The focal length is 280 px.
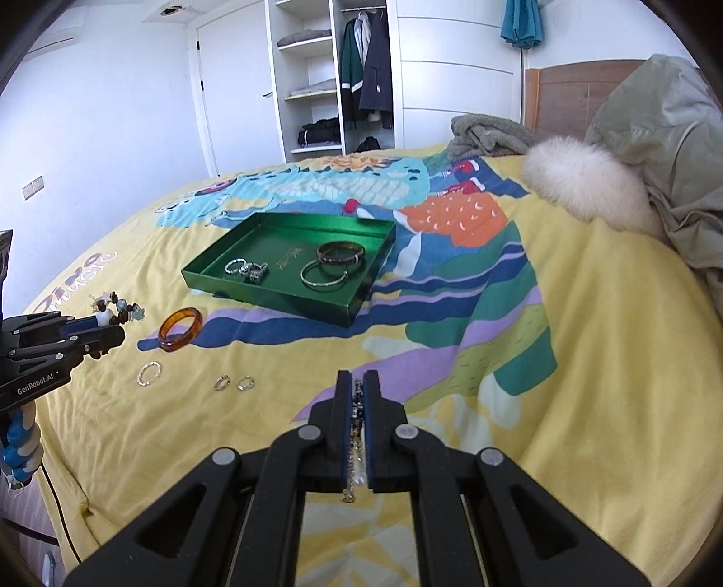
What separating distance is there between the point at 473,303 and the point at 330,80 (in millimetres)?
1853

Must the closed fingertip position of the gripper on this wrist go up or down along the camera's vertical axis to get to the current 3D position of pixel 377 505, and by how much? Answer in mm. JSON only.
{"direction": "down", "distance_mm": 111}

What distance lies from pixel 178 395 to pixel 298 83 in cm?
205.1

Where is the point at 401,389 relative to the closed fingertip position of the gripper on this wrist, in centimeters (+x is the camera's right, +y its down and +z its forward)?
(3.9, 4.1, 11.2)

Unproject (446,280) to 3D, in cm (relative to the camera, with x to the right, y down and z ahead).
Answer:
(11.4, -3.1, 34.3)

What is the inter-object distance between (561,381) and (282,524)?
0.618 feet

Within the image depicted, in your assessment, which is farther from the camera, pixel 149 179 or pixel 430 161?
pixel 149 179

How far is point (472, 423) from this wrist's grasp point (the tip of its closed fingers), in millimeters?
122

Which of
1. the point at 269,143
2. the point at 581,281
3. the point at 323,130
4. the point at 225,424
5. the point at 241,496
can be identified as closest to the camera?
the point at 241,496

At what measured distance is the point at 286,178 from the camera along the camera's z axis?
33.22 inches

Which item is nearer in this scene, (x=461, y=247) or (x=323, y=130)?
(x=461, y=247)

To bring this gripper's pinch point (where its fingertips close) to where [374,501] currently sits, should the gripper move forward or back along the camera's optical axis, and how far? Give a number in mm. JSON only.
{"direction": "forward", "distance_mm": 38}

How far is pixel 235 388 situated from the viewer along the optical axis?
262 millimetres

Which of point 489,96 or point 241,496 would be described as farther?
point 489,96

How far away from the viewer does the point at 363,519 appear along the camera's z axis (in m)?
0.16

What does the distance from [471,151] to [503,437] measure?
0.80 metres

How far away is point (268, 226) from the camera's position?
1.773ft

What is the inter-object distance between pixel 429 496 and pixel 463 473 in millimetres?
18

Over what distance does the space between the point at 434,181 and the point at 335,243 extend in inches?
16.17

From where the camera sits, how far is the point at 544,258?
25.3 centimetres

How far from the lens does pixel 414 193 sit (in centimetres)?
62.4

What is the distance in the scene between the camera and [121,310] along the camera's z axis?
16.4 centimetres

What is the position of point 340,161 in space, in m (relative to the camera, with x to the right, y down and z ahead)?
(-0.067, -0.567, 0.998)

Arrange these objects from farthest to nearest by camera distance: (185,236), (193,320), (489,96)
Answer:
(489,96) > (185,236) > (193,320)

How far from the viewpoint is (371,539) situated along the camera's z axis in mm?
138

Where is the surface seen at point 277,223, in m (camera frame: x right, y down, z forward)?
(-0.164, -0.164, 0.532)

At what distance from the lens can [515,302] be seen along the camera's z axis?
0.25 metres
